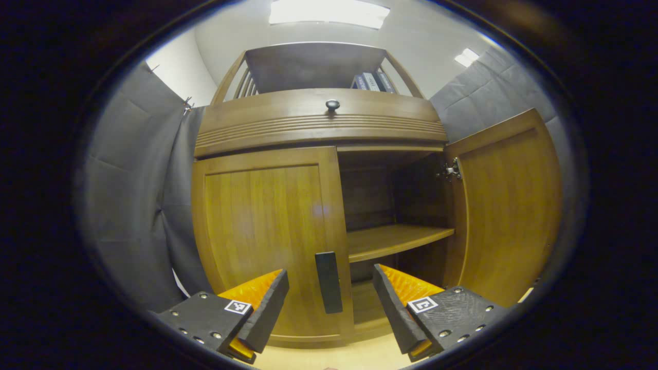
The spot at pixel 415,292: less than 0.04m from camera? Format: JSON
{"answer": false}

